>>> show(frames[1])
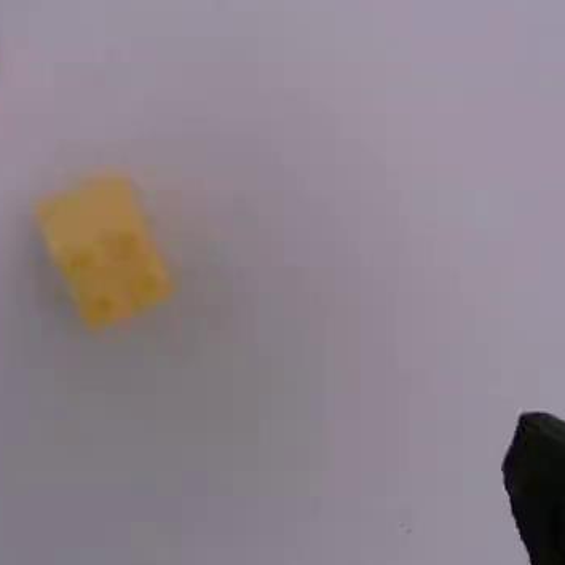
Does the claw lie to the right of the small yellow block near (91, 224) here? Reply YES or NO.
YES
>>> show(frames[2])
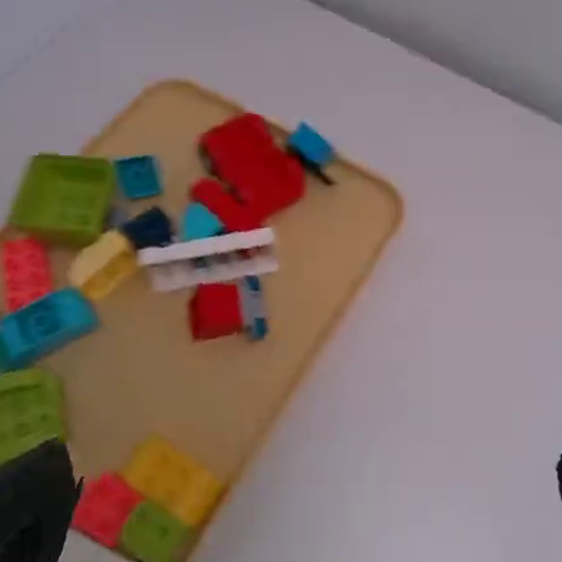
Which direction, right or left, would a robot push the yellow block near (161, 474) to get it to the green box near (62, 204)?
left
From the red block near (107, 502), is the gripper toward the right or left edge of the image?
right
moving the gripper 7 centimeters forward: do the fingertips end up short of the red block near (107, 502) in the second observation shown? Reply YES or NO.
YES
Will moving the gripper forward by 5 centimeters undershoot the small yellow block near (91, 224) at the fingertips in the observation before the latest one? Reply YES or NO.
YES
